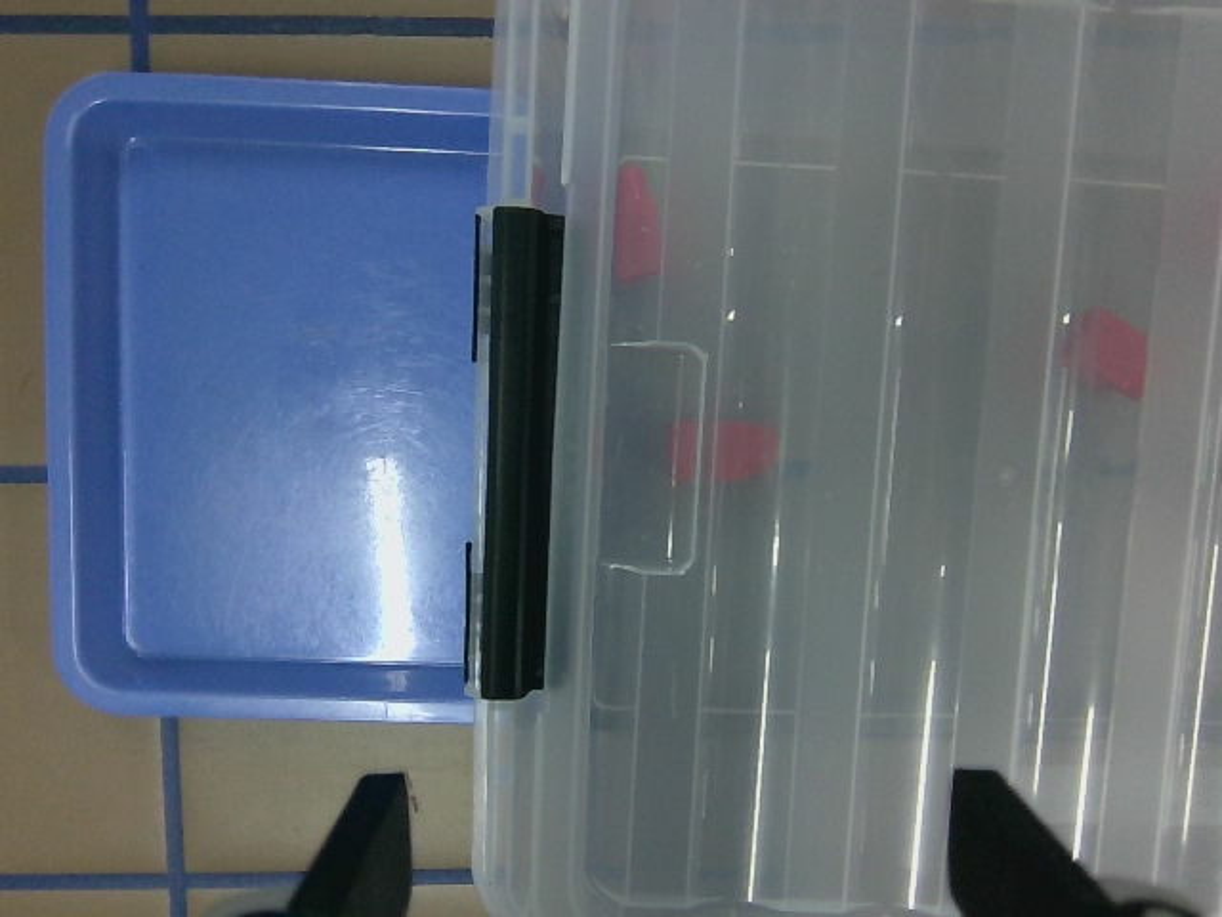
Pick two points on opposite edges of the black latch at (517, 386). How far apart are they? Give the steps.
Real size ≈ 17.5 cm
Edge pixels: (503, 699), (525, 208)
Size in pixels = √((525 − 503)² + (699 − 208)²) = 491 px
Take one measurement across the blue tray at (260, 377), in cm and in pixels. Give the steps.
Real size ≈ 33.2 cm
Edge pixels: (250, 715), (269, 81)
Size in pixels = √((269 − 250)² + (715 − 81)²) = 634 px
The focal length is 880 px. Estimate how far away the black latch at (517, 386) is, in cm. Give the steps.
Depth = focal length × real size ÷ size in pixels = 880 × 17.5 ÷ 491 = 31.4 cm
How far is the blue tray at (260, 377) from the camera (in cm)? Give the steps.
Depth = focal length × real size ÷ size in pixels = 880 × 33.2 ÷ 634 = 46.1 cm
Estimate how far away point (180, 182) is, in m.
0.473
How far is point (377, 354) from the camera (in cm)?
48.4
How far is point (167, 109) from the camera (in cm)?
45.4
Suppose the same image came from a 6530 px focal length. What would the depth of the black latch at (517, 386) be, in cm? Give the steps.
Depth = focal length × real size ÷ size in pixels = 6530 × 17.5 ÷ 491 = 232.7 cm
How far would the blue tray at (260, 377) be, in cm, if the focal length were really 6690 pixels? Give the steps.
Depth = focal length × real size ÷ size in pixels = 6690 × 33.2 ÷ 634 = 350.3 cm
